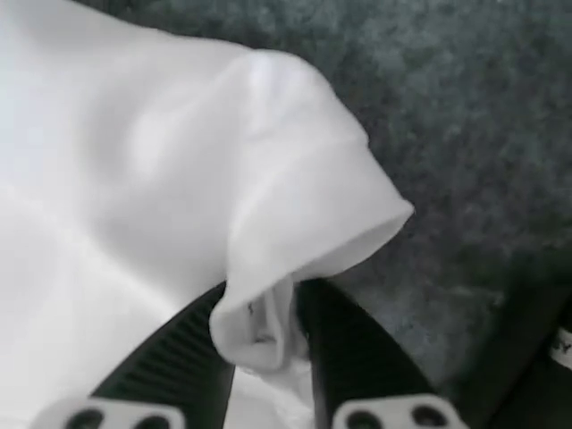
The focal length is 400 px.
- Depth to the spot at pixel x=501, y=107, please. Answer in a sentence.
- The z-distance from the camera to the spot at pixel x=501, y=107 is 103 mm.
- distance camera the spot at pixel x=428, y=294
Answer in a sentence.
- Along the camera's viewing axis, the spot at pixel x=428, y=294 is 124 mm out.
- Does the camera see the spot at pixel x=504, y=144 from a shorter distance than the spot at pixel x=481, y=360? (yes/no)
- yes
- Please compute the straight-line distance between the spot at pixel x=439, y=55 and the spot at pixel x=501, y=107. Answer in a sentence.
- The spot at pixel x=439, y=55 and the spot at pixel x=501, y=107 are 21 mm apart.
- Roughly how far is the spot at pixel x=504, y=144 from the spot at pixel x=536, y=48 in the actual scene? Answer in a sentence.
- The actual distance between the spot at pixel x=504, y=144 and the spot at pixel x=536, y=48 is close to 24 mm.
- How far does the camera sit from the spot at pixel x=536, y=48? Answer in a sentence.
- Along the camera's viewing axis, the spot at pixel x=536, y=48 is 97 mm out.
